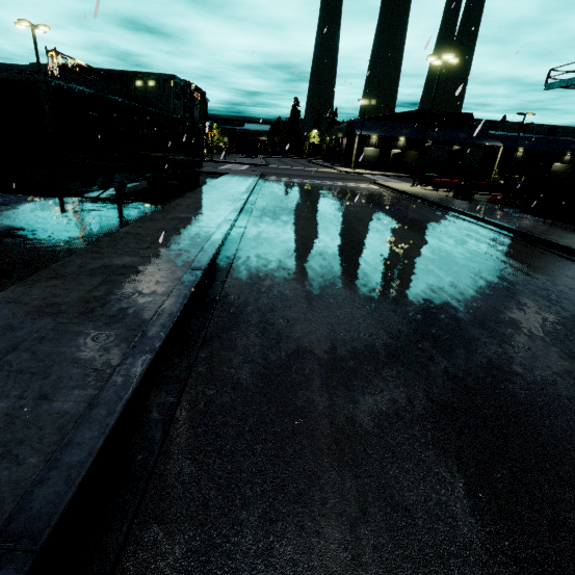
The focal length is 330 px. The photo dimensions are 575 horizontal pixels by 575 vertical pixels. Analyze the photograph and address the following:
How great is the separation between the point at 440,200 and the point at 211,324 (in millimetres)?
21669

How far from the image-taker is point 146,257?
22.9ft

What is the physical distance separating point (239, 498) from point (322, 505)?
2.22 ft

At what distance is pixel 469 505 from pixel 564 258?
11.7 m

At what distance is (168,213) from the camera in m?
11.3

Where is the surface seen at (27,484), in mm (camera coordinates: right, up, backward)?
(-1885, -1420, -2298)

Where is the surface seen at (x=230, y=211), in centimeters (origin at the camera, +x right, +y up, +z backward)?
(-220, 288, -1250)

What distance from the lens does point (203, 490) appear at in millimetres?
2696

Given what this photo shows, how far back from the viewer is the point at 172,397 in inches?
139

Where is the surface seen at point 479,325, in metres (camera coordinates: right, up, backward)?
(3.39, -0.68, -6.10)

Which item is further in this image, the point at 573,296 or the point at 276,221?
the point at 276,221

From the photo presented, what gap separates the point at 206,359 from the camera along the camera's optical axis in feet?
14.2

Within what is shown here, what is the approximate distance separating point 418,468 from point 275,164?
189ft

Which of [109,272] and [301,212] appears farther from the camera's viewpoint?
[301,212]

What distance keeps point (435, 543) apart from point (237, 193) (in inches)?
659

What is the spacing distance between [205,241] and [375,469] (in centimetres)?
680

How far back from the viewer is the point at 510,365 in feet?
16.4

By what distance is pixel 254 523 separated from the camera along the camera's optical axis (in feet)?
8.23

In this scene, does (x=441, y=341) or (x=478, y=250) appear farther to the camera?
(x=478, y=250)

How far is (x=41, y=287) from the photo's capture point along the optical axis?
5187 mm

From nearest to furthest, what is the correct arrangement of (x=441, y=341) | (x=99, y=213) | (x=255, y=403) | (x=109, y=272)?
(x=255, y=403)
(x=441, y=341)
(x=109, y=272)
(x=99, y=213)

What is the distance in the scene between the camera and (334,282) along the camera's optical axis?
742 cm

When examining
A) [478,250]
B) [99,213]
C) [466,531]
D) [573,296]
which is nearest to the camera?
[466,531]
